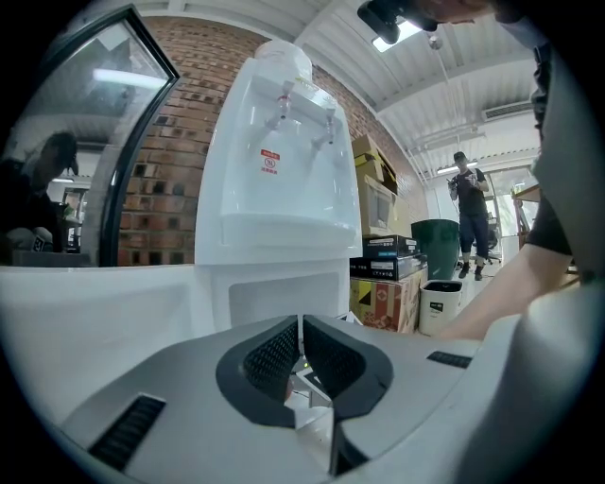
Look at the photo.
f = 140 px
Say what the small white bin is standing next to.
A stack of boxes
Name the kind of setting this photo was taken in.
An indoor room with brick walls
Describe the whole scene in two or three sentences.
A fisheye view shows a white water dispenser with two taps, standing in front of a brick wall, with dark gripper fingers in the foreground. Stacked boxes and bins are to its right, and a person in dark clothes stands further back. Someone's arm reaches in from the right, and a dark-framed glass panel on the left shows a reflection.
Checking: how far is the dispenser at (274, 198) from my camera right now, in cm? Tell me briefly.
It's 20.0 centimetres away.
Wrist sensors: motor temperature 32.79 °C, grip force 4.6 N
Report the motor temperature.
32.79 °C
